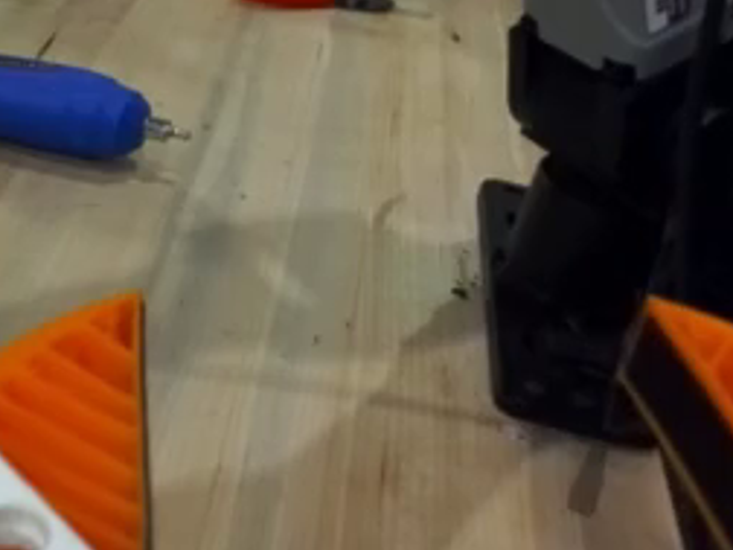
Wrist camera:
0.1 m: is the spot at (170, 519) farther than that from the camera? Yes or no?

Yes

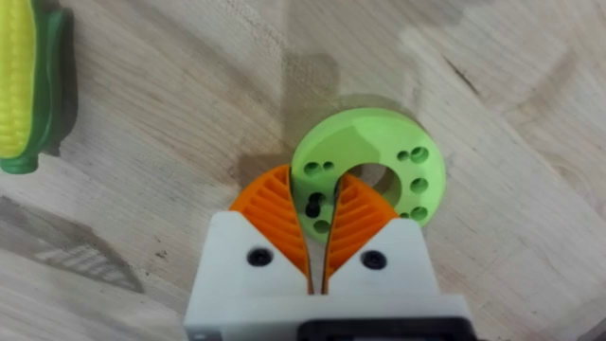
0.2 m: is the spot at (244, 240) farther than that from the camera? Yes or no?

No

